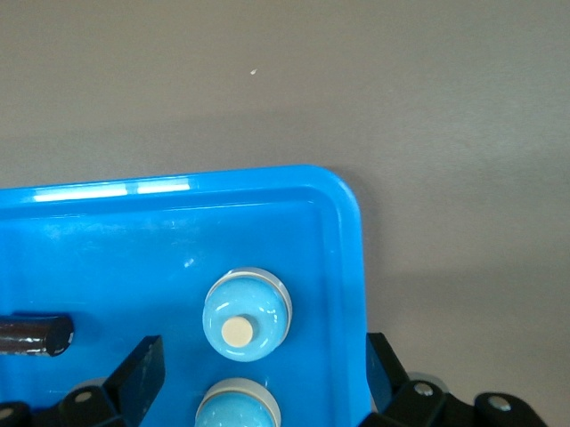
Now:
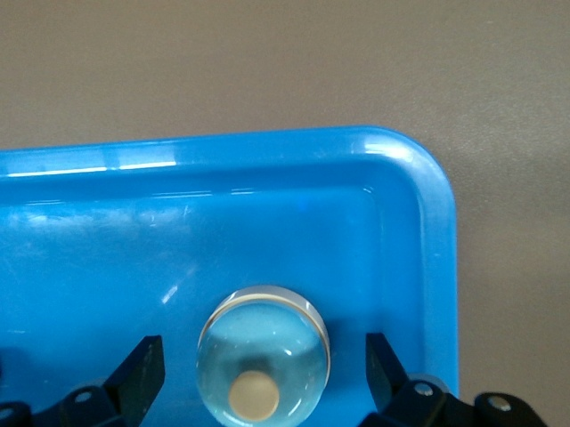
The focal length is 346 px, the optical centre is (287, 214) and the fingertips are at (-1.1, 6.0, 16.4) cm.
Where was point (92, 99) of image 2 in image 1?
[130, 143]
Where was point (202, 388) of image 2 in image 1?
[206, 330]
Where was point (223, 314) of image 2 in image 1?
[220, 284]
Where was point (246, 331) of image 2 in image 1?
[234, 295]
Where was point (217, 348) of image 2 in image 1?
[215, 305]
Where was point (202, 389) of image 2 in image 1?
[206, 330]
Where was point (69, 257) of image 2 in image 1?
[117, 250]
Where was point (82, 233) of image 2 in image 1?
[127, 234]
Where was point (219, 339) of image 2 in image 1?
[217, 300]
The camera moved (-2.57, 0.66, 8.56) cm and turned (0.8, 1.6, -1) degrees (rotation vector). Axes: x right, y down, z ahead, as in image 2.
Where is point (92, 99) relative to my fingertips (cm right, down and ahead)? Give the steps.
Same point in image 1: (130, 143)
Lens distortion: small
Corrected for the turn = (130, 143) rotated by (-0.8, -1.6, 1) degrees = (120, 144)
Shift in y = 144 - 99 = 45 px
Pixels from centre = 144 - 214 = -70 px
Depth = (focal length * move down - pixels from centre * move ahead) / shift = (346 * 0.66 - (-70) * 8.56) / 45 = (228.36 - (-599.2)) / 45 = 827.56 / 45 = 18.4 cm
Right of the camera: about -10.5 cm
Down from the camera: about -6.2 cm
From the fingertips = (right, down, depth) - fingertips = (-10.5, -6.2, 18.4) - (-1.1, 6.0, 16.4) = (-9.4, -12.2, 2.0) cm
Between the fingers? no
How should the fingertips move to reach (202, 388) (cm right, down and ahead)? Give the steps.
Same point in image 1: (206, 330)
Lens distortion: small
Corrected for the turn = (206, 330) rotated by (-0.8, -1.6, 1) degrees = (193, 335)
Shift in y = 335 - 388 = -53 px
Pixels from centre = 335 - 214 = 121 px
Depth = (focal length * move down - pixels from centre * move ahead) / shift = (346 * 0.66 - 121 * 8.56) / (-53) = (228.36 - 1035.76) / (-53) = -807.4 / (-53) = 15.2 cm
Right of the camera = (x - centre x) * depth / focal length = (202 - 287) * 15.2 / 346 = -3.7 cm
Down from the camera = (y - centre y) * depth / focal length = (388 - 214) * 15.2 / 346 = 7.6 cm
From the fingertips = (right, down, depth) - fingertips = (-3.7, 7.6, 15.2) - (-1.1, 6.0, 16.4) = (-2.6, 1.6, -1.2) cm
Between the fingers? maybe
